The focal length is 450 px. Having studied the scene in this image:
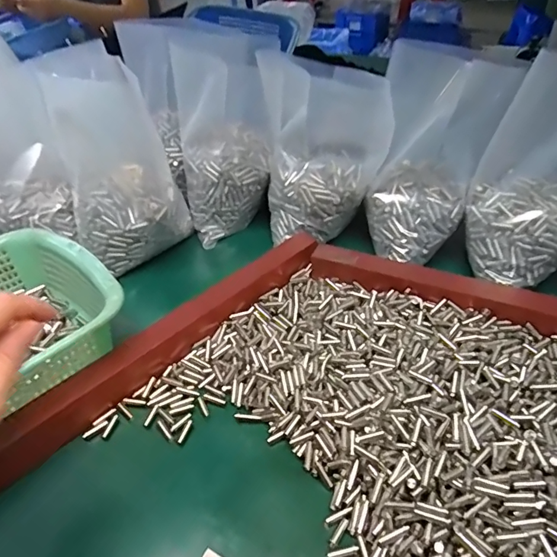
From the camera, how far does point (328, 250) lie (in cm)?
49.9

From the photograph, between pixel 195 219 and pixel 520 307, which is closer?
pixel 520 307

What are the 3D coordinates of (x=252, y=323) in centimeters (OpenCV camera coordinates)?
(-2.7, 4.6, 45.8)

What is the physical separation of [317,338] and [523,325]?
7.48 inches

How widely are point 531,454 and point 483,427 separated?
0.033 m

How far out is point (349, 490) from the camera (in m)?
0.320

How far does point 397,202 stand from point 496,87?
0.457 ft

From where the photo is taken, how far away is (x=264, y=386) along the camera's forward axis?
395mm

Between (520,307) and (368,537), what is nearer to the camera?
(368,537)

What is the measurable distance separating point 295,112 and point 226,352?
10.52 inches

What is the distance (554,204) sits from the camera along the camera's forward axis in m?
0.449

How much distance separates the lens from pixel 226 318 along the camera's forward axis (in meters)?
0.454

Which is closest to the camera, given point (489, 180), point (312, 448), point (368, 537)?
point (368, 537)

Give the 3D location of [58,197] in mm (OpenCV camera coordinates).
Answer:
(-264, -98, 545)

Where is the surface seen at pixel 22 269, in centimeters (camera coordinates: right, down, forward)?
(-28.5, -1.0, 50.4)

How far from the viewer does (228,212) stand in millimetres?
570

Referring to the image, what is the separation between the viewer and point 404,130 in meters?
0.468

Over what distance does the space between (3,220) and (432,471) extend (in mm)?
493

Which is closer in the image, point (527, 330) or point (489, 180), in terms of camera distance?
point (527, 330)

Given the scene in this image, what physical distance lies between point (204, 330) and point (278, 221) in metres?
0.177

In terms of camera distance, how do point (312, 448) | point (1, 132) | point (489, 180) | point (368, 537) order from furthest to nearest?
point (1, 132), point (489, 180), point (312, 448), point (368, 537)

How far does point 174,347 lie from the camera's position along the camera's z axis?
0.431 metres

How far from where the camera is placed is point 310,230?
0.543 m
